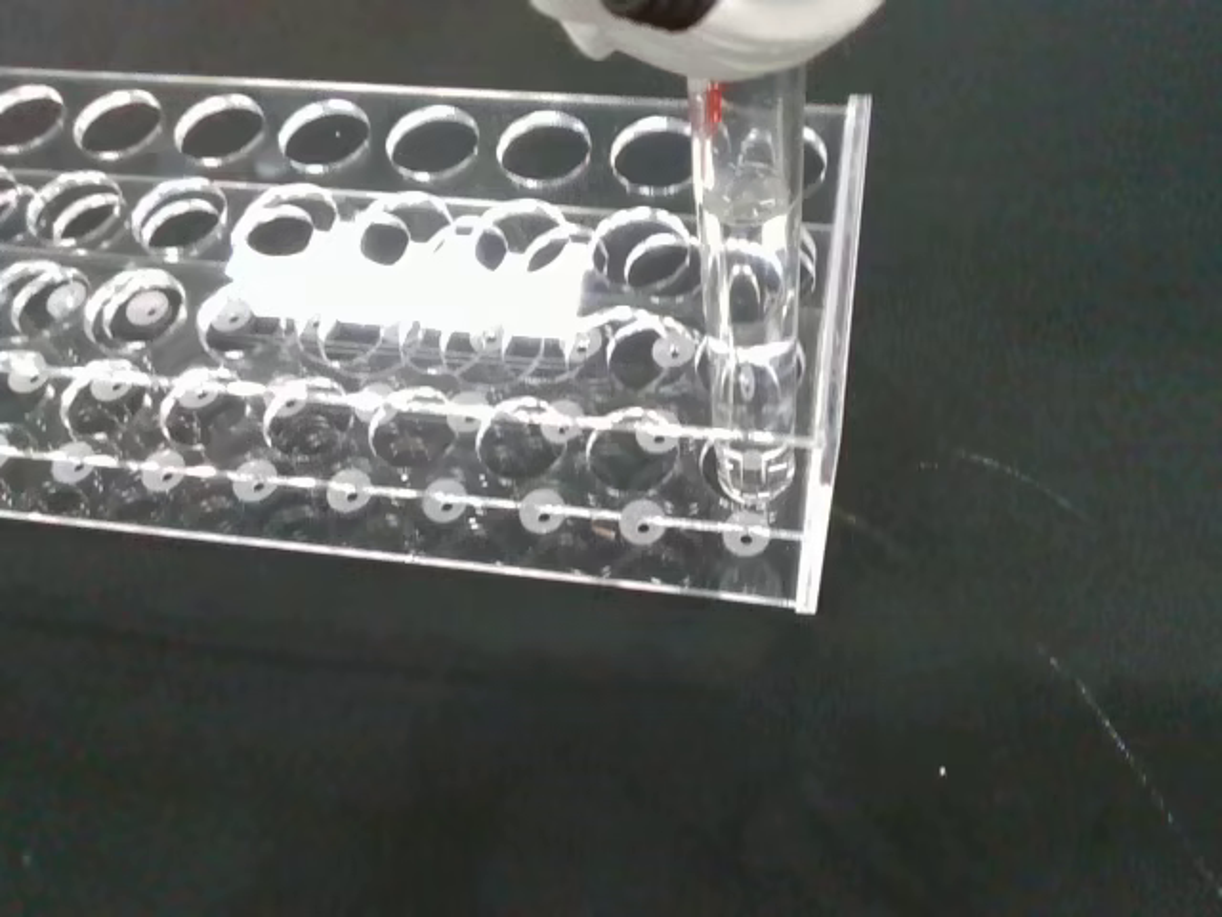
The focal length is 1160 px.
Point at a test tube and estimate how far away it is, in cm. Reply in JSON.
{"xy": [745, 123], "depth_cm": 17.6}
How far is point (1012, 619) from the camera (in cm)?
25.2
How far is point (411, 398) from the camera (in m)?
0.243
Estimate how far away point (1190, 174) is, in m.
0.314
